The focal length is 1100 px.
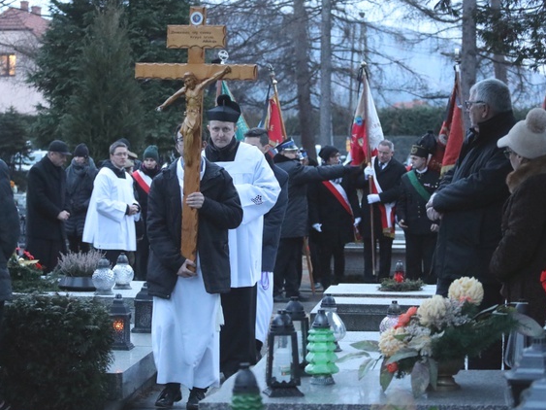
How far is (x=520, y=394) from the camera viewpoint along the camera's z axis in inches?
135

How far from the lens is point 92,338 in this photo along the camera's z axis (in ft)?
24.3

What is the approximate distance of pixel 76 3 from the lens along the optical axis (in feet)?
91.6

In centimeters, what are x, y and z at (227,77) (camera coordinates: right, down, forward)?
(-33, -93, 803)

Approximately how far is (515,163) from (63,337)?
10.3 feet

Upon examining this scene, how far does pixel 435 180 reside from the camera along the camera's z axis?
1458 cm

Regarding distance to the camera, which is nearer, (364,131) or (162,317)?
(162,317)

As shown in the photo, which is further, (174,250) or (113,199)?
(113,199)

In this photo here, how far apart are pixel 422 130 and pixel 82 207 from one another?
116ft

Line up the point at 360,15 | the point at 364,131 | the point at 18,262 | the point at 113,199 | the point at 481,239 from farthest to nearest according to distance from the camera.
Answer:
the point at 360,15, the point at 364,131, the point at 113,199, the point at 18,262, the point at 481,239

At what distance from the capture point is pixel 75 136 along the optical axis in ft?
69.7

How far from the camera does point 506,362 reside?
17.6 ft

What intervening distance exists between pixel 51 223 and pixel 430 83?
2129 cm

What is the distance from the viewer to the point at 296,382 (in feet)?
16.3

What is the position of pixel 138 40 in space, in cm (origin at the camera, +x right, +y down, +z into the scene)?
(-330, -402, 2694)

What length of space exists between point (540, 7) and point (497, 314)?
4.97 meters

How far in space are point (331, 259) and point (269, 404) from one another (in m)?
12.8

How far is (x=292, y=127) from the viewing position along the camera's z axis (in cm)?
4928

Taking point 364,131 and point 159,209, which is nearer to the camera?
point 159,209

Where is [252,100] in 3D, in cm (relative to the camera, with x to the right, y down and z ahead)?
(-63, -324, 3422)

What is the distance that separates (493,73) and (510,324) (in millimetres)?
24027

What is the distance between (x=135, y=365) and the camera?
8.46 meters

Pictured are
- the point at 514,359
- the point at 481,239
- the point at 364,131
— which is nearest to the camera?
the point at 514,359
